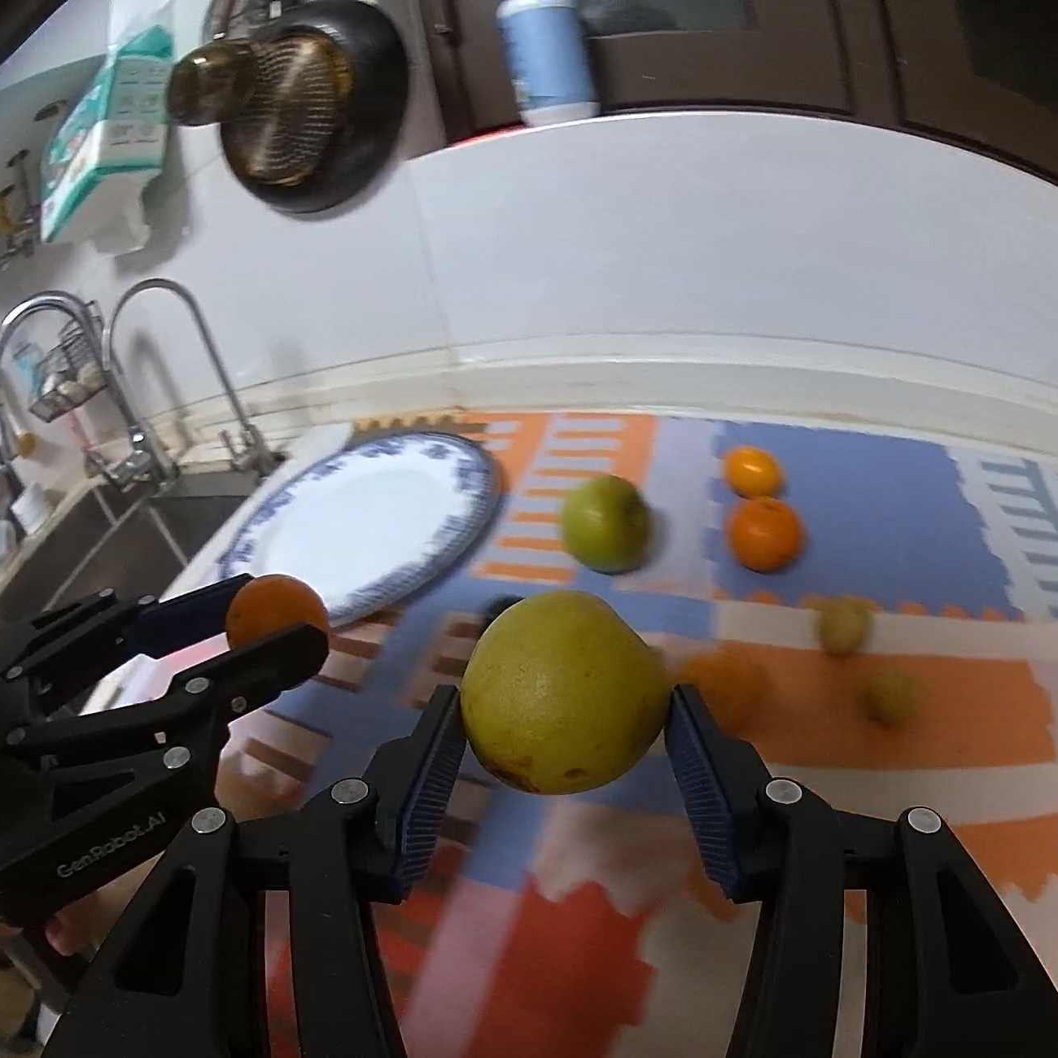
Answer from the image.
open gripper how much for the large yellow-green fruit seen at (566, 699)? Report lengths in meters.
0.047
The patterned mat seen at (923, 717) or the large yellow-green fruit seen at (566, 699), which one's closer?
large yellow-green fruit
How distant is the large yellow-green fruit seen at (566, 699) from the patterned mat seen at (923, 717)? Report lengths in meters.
0.179
